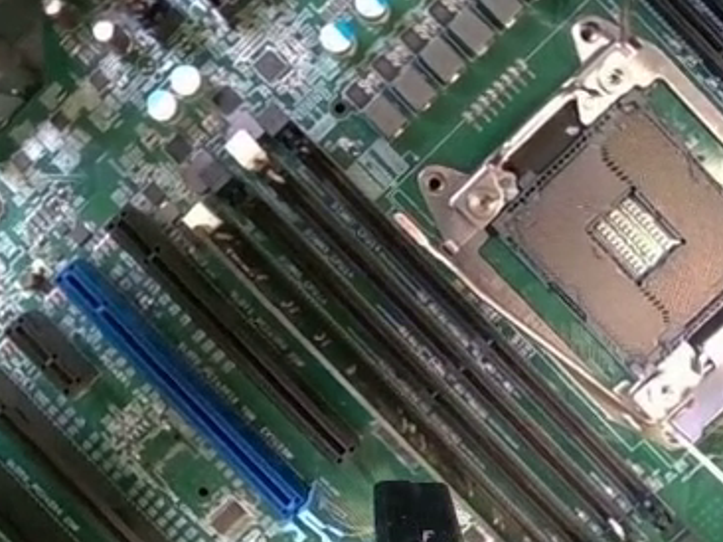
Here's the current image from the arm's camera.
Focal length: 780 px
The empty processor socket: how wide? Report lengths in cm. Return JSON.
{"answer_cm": 5.9}
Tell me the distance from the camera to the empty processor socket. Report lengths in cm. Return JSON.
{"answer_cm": 20.7}
